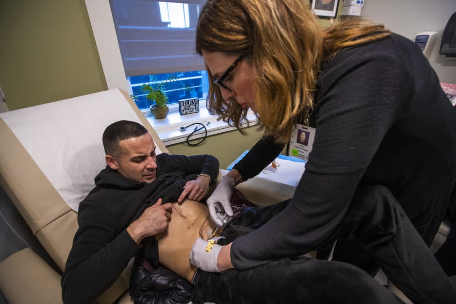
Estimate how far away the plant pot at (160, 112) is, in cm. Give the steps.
Opposite edges: (150, 110), (168, 110)
Actual size ~ 15.5 cm
Size in pixels = 168 - 150 = 18 px
Focal length ~ 230 px
Depth = focal length * actual size / size in pixels = 230 * 15.5 / 18 = 198.1 cm
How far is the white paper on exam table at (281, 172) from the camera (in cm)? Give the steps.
Opposite edges: (262, 170), (300, 179)
Actual size ~ 28.8 cm
Size in pixels = sqrt((300 - 262)**2 + (179 - 170)**2) = 39 px
Depth = focal length * actual size / size in pixels = 230 * 28.8 / 39 = 169.8 cm
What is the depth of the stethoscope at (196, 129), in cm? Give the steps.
Opposite edges: (179, 131), (207, 131)
Actual size ~ 23.1 cm
Size in pixels = 207 - 179 = 28 px
Depth = focal length * actual size / size in pixels = 230 * 23.1 / 28 = 189.8 cm
